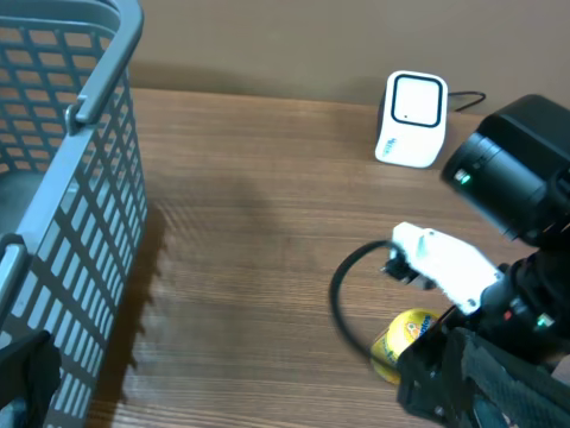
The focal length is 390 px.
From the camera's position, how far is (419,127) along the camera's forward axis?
570 millimetres

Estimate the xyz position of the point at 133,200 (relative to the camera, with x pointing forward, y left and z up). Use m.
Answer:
(0.402, 0.163, 0.015)

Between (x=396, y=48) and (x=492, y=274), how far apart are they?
1.463 feet

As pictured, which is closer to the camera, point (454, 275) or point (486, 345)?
point (486, 345)

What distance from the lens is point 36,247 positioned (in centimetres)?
18.4

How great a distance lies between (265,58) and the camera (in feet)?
2.089

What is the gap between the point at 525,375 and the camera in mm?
73

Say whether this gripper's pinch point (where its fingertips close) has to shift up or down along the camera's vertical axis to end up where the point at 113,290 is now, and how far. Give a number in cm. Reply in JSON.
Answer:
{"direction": "down", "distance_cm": 4.4}

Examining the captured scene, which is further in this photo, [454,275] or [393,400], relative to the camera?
[393,400]

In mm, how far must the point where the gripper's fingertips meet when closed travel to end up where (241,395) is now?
351

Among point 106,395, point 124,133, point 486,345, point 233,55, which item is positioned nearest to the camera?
point 486,345

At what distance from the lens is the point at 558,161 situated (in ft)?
0.696

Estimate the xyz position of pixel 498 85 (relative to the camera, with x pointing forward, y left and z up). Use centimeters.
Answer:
(66.4, -35.0, 21.3)

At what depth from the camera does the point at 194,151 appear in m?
0.594

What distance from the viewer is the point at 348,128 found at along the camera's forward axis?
0.648 meters

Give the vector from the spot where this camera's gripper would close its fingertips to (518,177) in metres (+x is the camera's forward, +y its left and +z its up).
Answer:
(0.129, -0.138, 0.054)

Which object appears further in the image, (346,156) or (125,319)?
(346,156)

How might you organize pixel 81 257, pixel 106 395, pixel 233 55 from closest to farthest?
pixel 81 257, pixel 106 395, pixel 233 55

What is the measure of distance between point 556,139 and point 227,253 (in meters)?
0.368

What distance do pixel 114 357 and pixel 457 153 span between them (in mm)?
393

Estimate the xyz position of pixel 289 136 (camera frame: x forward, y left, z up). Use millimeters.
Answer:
(629, -5, 126)

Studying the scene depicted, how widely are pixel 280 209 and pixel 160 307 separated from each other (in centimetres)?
20.7

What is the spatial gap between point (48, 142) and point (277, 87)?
38.5cm

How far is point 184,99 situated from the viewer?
2.165 feet

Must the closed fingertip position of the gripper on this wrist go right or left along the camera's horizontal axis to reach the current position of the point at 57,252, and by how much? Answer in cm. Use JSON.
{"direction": "left", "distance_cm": 14.1}

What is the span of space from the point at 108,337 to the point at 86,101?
0.258m

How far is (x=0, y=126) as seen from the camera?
43.5 centimetres
